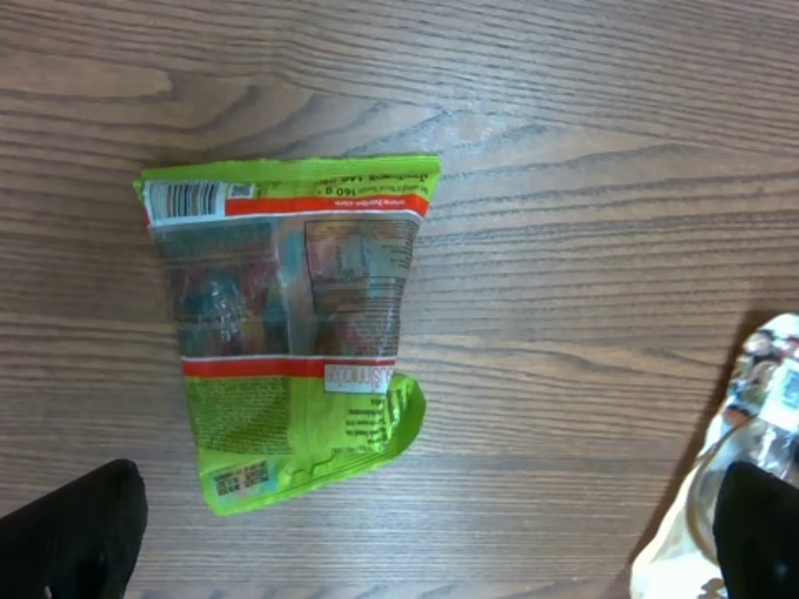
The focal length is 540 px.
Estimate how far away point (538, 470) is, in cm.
33.5
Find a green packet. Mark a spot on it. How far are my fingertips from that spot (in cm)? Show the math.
Where the fingertips would meet: at (415, 492), depth ~ 9.5 cm
Green packet: at (283, 235), depth ~ 24.5 cm
Forward = object depth - fingertip depth = 24.5 - 9.5 = 15.0 cm
Right of the fingertips ~ -6.1 cm
Down from the fingertips ~ -6.3 cm
Straight-line distance = sqrt(forward**2 + right**2 + down**2) = sqrt(15.0**2 + (-6.1)**2 + (-6.3)**2) = 17.4 cm
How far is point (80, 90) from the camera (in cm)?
24.9
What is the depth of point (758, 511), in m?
0.079
